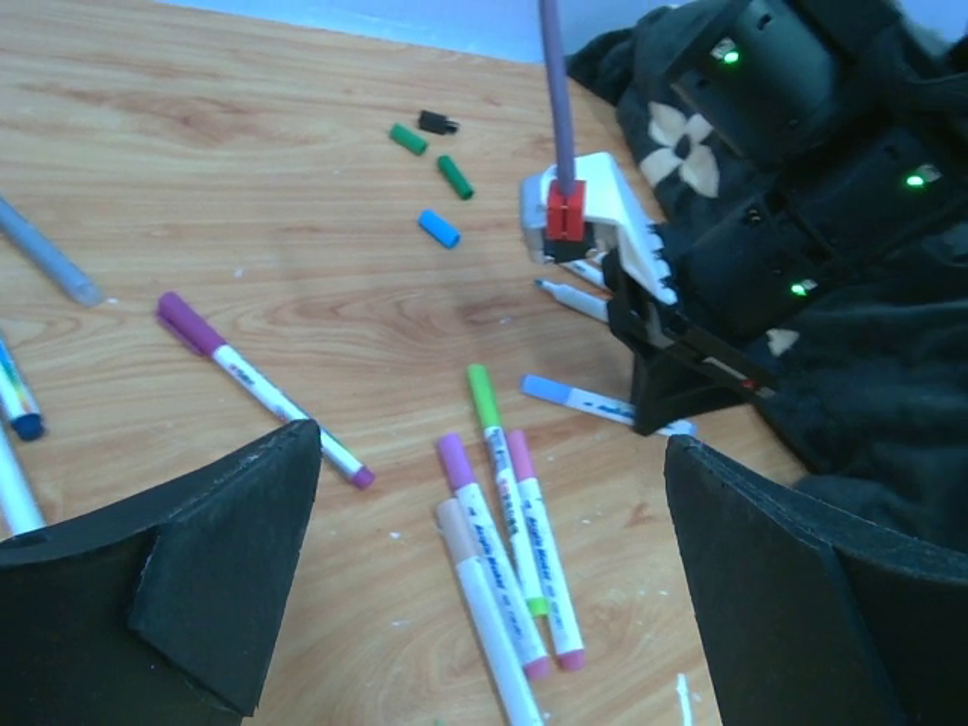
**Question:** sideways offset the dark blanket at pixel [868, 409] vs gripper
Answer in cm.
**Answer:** 23.0 centimeters right.

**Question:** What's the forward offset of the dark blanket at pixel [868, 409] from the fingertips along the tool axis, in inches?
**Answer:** 5.4 inches.

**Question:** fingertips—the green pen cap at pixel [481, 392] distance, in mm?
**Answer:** 188 millimeters.

